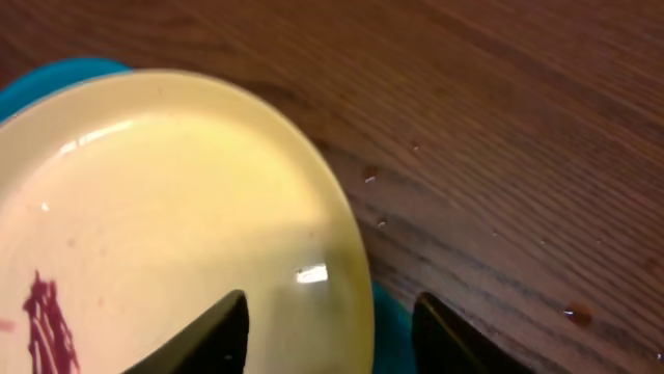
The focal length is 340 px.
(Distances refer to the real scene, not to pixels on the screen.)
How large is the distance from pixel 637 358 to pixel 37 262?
9.75 inches

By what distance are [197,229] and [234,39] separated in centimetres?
11.2

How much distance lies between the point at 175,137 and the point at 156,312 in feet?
0.25

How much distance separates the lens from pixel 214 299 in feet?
0.45

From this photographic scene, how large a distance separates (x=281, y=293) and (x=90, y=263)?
0.282 feet

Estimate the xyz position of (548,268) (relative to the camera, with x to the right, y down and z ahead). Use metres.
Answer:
(0.091, 0.034, 0.139)

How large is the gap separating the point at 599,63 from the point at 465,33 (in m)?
0.07

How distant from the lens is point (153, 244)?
147 mm

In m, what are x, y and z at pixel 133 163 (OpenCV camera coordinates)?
(-0.091, -0.010, 0.156)

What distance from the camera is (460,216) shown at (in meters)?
0.15

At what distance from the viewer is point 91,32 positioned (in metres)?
0.20

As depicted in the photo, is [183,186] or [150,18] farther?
[150,18]

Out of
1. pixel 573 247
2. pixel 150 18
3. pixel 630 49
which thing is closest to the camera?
pixel 573 247

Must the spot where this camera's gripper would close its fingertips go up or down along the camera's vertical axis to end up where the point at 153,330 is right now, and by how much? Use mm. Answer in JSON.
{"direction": "down", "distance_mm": 24}

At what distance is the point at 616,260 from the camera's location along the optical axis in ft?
0.45

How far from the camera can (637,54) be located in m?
0.17

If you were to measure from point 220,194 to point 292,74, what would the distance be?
77mm

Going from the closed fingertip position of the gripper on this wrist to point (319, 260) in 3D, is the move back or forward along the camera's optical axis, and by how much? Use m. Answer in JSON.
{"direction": "forward", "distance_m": 0.043}

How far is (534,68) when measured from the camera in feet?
0.56

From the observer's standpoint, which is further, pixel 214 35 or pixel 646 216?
pixel 214 35

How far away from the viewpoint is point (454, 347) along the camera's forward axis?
0.07 metres

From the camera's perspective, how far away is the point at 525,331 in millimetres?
132

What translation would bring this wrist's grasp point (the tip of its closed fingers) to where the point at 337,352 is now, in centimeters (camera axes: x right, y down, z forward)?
(0.4, 2.9, 3.3)

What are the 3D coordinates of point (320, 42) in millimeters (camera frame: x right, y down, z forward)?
(-5, -80, 187)

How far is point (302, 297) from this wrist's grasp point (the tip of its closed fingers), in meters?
0.04

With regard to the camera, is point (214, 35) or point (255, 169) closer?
point (255, 169)

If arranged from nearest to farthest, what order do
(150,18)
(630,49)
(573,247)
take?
1. (573,247)
2. (630,49)
3. (150,18)
